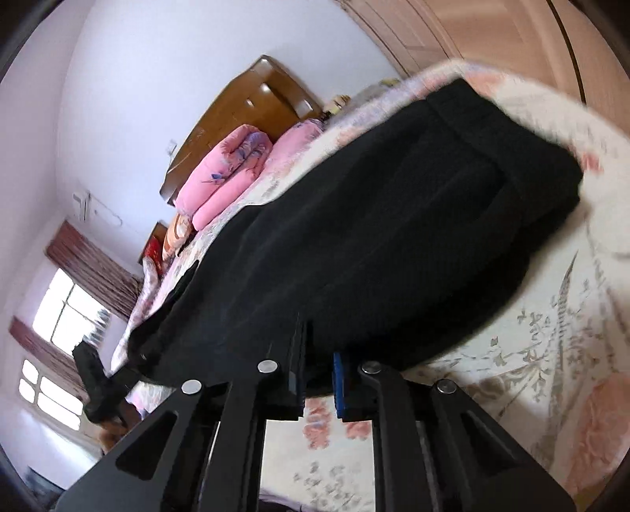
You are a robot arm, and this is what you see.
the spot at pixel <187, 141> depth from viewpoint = 1.7 meters
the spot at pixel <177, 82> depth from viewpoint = 1.3 meters
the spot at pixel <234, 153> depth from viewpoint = 1.2 meters
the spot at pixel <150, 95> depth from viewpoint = 1.3 meters
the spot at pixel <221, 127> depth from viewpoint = 1.5 meters
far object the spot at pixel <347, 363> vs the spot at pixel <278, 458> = the spot at pixel <278, 458>
